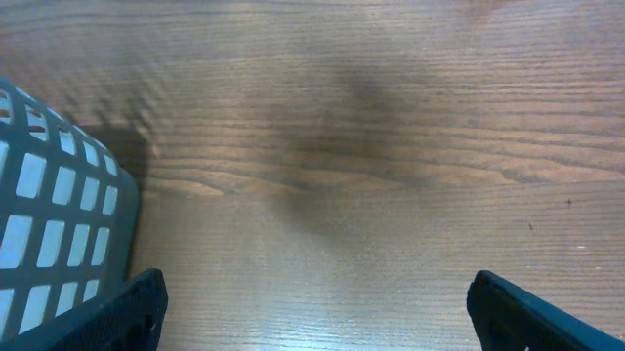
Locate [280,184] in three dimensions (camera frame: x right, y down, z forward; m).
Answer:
(-0.030, 0.007, 0.279)

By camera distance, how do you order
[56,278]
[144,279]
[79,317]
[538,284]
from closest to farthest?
1. [79,317]
2. [144,279]
3. [56,278]
4. [538,284]

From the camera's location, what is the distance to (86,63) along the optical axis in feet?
1.081

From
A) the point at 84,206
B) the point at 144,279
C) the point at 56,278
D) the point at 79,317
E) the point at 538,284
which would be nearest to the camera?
the point at 79,317

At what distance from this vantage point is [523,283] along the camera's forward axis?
243 millimetres

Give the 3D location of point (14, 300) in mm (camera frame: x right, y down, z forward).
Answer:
(-151, 62, 158)

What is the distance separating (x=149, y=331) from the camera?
90 mm

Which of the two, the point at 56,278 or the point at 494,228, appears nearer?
the point at 56,278

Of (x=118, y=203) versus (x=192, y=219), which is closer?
(x=118, y=203)

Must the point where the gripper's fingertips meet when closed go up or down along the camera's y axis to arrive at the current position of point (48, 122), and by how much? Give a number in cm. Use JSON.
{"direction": "up", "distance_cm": 6.6}

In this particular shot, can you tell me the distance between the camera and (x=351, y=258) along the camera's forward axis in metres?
0.258

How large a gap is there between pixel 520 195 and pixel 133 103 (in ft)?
1.197

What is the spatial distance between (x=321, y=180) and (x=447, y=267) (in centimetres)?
12.4

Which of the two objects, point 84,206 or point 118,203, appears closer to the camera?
point 84,206

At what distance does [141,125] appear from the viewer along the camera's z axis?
1.003ft

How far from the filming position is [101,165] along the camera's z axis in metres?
0.226

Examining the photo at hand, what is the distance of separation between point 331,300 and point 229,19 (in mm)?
292

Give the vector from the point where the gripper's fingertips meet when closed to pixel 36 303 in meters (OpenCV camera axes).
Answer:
(-0.151, 0.036, 0.076)

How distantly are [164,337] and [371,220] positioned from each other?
19.4 cm

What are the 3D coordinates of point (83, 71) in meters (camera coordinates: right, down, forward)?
(-0.241, -0.109, 0.327)

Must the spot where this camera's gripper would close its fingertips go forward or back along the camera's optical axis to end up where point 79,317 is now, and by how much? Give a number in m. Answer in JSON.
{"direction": "back", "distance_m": 0.031}

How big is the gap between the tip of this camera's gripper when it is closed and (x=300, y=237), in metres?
0.172

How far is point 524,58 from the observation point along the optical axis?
0.950 ft

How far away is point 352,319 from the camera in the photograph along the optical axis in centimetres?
24.7

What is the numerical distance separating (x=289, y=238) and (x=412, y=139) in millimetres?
137

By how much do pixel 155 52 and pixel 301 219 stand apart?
0.232 meters

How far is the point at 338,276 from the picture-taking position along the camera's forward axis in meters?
0.256
